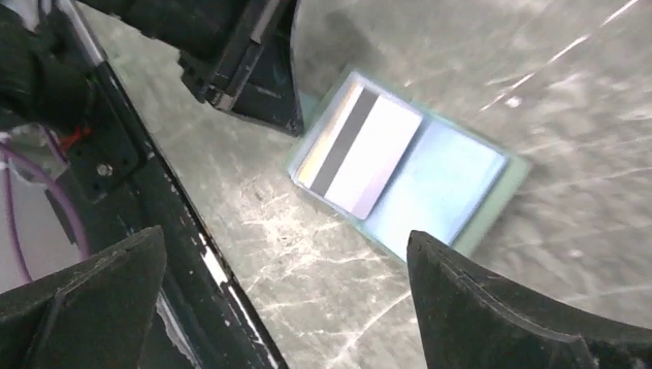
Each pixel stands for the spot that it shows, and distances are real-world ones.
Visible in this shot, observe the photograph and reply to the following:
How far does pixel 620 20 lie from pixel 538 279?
184 millimetres

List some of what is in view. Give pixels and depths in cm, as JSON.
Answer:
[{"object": "card", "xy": [361, 148], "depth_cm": 33.1}]

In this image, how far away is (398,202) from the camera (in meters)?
0.32

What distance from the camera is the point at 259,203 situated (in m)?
0.37

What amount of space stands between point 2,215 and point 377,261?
392 millimetres

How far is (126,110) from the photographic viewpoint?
41.3cm

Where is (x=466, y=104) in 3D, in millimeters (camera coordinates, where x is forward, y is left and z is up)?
(333, -102, 59)

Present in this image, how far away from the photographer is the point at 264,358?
0.36 metres

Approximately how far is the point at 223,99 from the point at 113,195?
0.21 m

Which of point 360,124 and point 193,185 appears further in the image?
point 193,185

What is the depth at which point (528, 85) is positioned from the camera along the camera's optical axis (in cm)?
32.3

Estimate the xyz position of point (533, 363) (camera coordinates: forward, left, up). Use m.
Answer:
(0.070, -0.032, -0.027)

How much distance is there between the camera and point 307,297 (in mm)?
358

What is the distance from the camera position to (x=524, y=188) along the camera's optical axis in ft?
1.05

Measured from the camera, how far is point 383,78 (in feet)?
1.15

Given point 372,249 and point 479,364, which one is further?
point 372,249

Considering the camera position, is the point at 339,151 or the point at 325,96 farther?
the point at 325,96

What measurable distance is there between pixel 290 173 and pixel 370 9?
0.477ft
